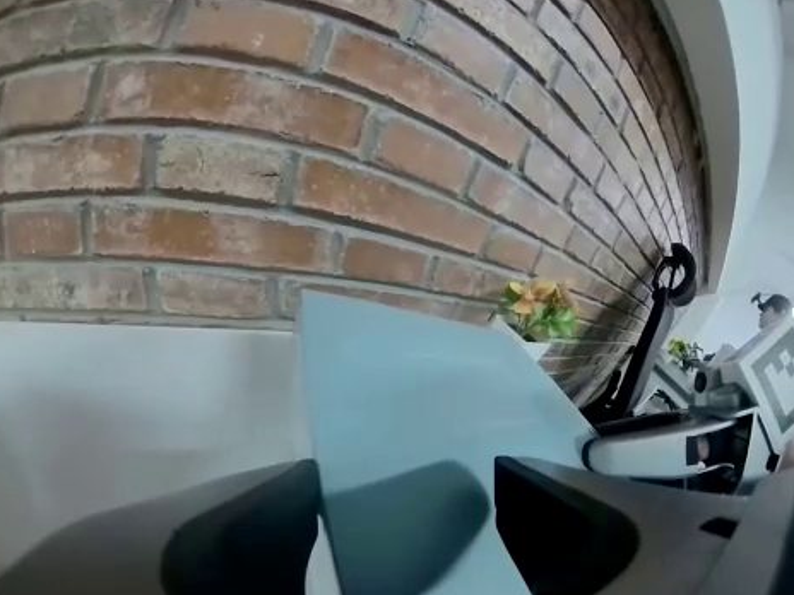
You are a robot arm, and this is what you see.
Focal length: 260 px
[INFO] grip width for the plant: 10.2 centimetres.
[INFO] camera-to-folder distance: 10.8 centimetres.
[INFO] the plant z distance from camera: 30.6 centimetres.
